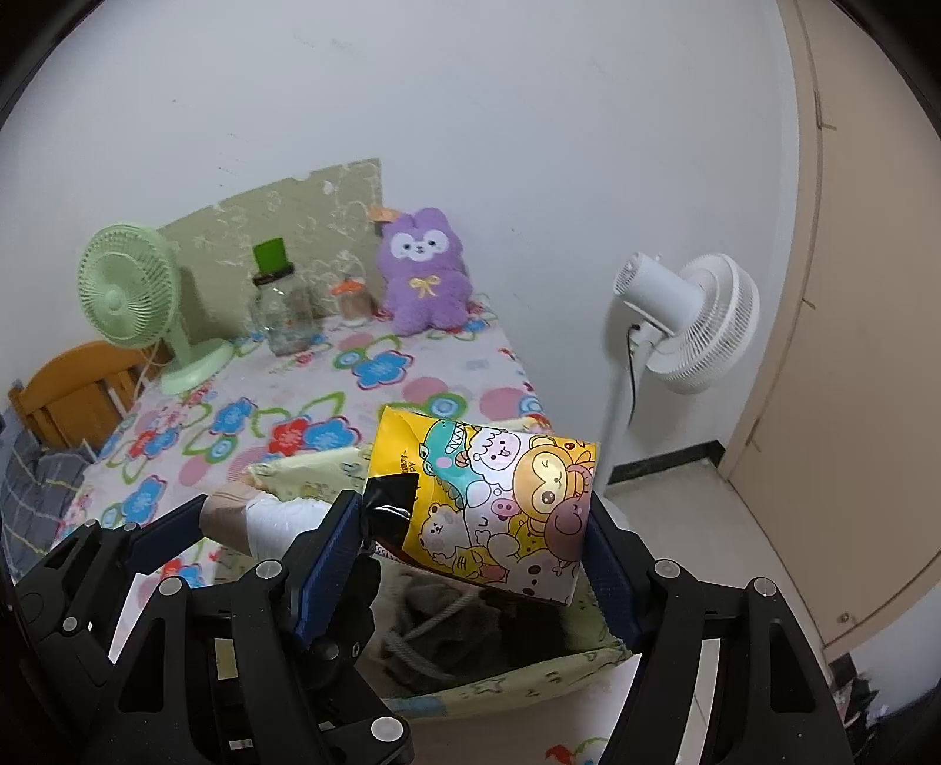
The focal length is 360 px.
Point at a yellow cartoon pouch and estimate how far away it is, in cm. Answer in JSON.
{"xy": [501, 500], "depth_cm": 9.9}
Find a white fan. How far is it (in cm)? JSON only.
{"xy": [700, 312], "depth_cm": 53.0}
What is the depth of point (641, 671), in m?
0.047
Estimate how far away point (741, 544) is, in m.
0.890
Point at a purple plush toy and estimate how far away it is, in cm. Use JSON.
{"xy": [419, 261], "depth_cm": 52.1}
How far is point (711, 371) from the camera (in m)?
0.503
